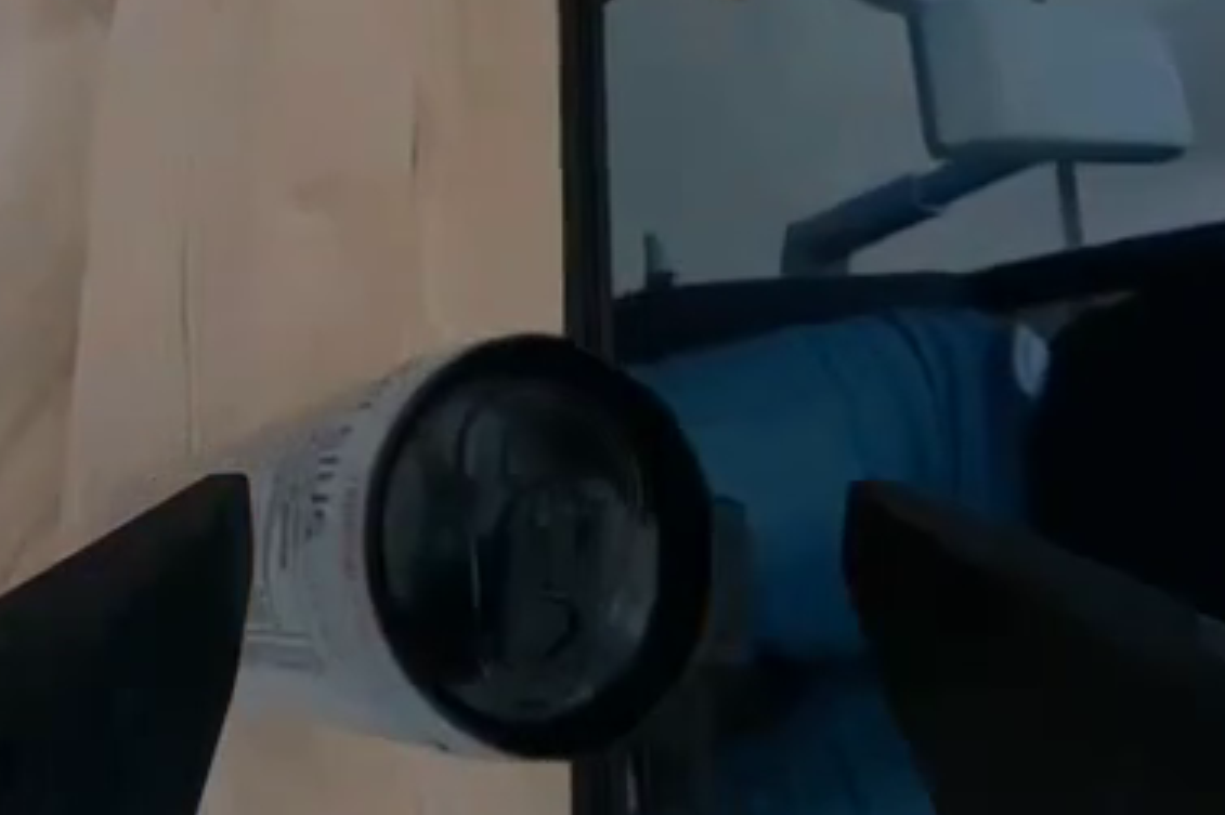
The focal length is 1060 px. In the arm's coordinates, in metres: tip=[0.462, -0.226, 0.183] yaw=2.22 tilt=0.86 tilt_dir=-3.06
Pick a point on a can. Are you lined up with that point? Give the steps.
Can: at (476, 550)
Where the gripper would land if lowered straight down: (433, 566)
Offset right in the image ~ 0.006 m
Offset up in the image ~ 0.003 m
Image right, in the arm's axes = (cos(yaw), sin(yaw)) = (cos(2.22), sin(2.22)) = (-0.605, 0.797)
Image up, in the arm's axes = (-sin(yaw), cos(yaw)) = (-0.797, -0.605)
Move = offset right * image right + offset up * image up = 0.006 * (-0.605, 0.797) + 0.003 * (-0.797, -0.605) = (-0.006, 0.003) m
Goal = tip + move = (0.462, -0.226) + (-0.006, 0.003) = (0.456, -0.223) m
Length of the move = sqrt((-0.006)**2 + 0.003**2) = 0.007 m
Lined up (within 0.02 m)? 0.007 < 0.02, so yes
